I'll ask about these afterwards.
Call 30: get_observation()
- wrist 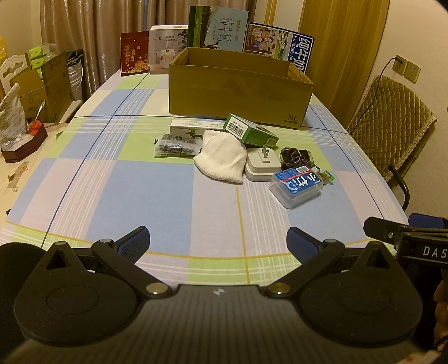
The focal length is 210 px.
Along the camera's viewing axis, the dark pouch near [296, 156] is 352 millimeters out.
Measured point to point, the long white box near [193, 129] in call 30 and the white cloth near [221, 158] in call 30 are 94 millimeters apart.
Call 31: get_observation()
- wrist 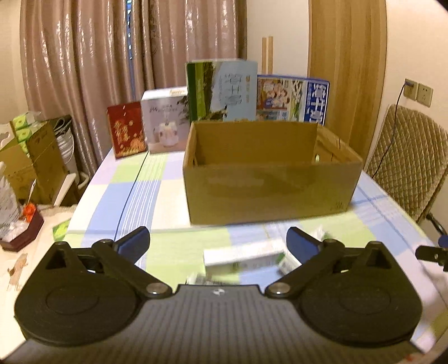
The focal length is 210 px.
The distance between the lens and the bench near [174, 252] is 338 millimeters.
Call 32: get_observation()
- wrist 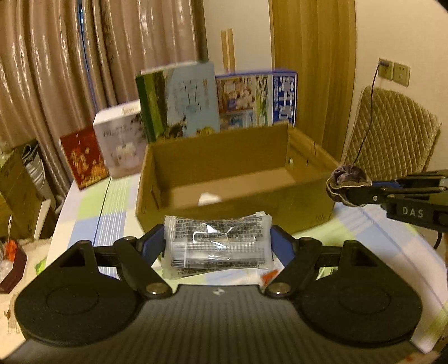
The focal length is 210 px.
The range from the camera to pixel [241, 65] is 869 millimeters.
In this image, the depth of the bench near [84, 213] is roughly 449 millimeters.
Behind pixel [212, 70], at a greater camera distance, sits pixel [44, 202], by 522 millimeters.
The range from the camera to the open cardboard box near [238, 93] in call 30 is 443 millimeters.
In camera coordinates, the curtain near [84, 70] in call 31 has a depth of 1115 millimeters.
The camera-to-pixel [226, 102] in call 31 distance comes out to 582 millimeters.
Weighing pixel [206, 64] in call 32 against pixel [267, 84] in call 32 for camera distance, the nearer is pixel [206, 64] in call 32.
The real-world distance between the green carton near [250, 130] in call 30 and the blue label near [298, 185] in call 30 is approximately 119 millimeters.
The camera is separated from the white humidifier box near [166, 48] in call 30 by 623 millimeters.
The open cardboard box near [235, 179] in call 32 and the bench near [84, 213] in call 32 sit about 400 millimeters from each other.
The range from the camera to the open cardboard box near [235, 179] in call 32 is 518 millimeters.
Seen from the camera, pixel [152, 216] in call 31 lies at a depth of 412 millimeters.
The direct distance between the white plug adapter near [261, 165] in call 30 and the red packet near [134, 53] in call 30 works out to 638 millimeters.
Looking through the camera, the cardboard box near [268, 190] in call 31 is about 345 millimeters away.
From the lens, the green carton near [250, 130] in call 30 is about 336 millimeters away.
